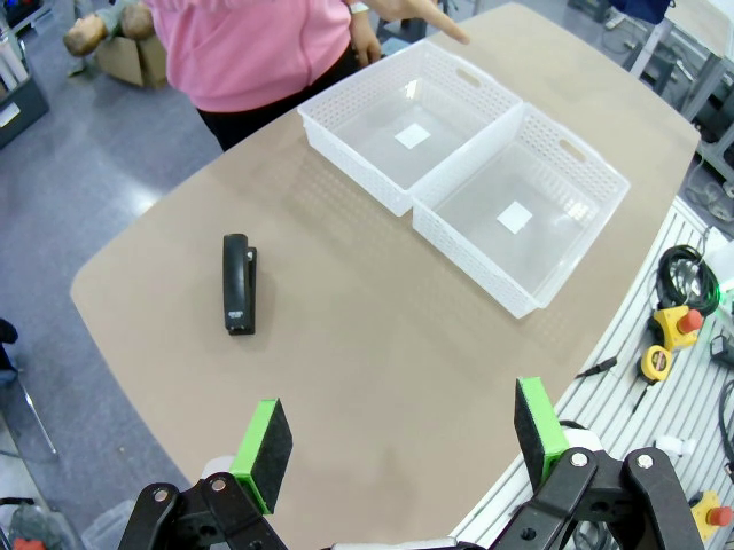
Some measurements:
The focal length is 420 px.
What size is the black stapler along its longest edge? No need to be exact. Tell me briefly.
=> 119 mm or so.
